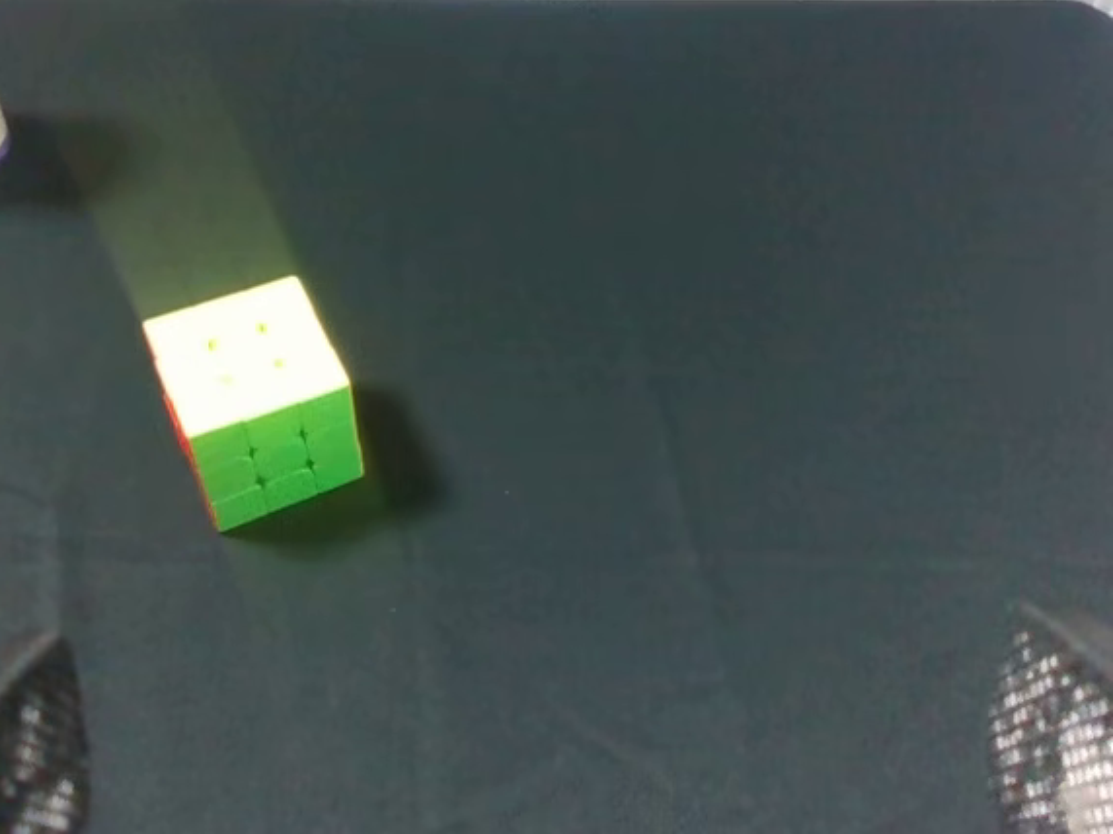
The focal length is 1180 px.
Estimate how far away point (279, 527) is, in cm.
42.9
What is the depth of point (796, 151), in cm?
57.1
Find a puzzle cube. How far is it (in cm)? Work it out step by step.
Location: (252, 377)
Edge pixels: (220, 298), (299, 499)
Apparent size = √((299 - 220)² + (499 - 298)²) = 216 px
Real size ≈ 7.8 cm
Depth = focal length × real size / apparent size = 1180 × 7.8 / 216 = 42.6 cm
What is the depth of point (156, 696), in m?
0.387
